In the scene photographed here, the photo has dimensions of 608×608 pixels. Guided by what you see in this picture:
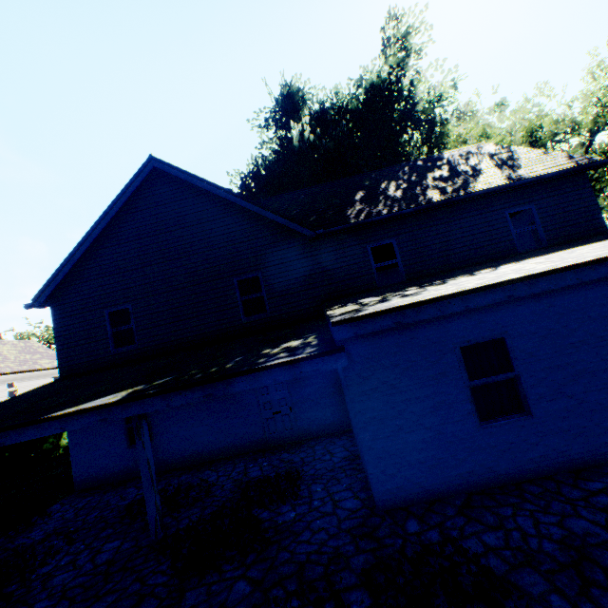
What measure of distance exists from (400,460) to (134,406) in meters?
5.07

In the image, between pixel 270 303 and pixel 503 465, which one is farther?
pixel 270 303

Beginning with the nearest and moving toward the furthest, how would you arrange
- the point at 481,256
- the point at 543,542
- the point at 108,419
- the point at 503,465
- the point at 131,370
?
1. the point at 543,542
2. the point at 503,465
3. the point at 108,419
4. the point at 131,370
5. the point at 481,256

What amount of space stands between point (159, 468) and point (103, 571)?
530 cm

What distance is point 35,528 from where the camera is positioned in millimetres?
8258

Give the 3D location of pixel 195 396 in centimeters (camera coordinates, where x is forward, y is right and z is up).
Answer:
(577, -206, -176)

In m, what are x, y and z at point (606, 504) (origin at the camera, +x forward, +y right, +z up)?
(4.31, 4.29, -2.85)

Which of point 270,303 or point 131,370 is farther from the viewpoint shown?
point 270,303

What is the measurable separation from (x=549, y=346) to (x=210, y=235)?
10.5 m

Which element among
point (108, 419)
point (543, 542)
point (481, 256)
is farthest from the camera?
point (481, 256)

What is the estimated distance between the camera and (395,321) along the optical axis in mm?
5680

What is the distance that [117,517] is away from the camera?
25.4 ft

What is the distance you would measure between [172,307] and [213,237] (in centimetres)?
299

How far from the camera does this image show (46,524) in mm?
8352

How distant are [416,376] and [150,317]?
9620 millimetres

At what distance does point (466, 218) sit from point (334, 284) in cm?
529

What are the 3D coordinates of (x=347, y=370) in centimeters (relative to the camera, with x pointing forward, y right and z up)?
(570, 81, -124)

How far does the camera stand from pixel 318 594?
3965 mm

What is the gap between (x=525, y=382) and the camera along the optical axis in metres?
5.47

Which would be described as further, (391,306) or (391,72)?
(391,72)

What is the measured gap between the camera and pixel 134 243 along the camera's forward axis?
11.6 metres

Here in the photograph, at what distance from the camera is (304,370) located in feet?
18.7

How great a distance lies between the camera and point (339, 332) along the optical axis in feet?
18.8
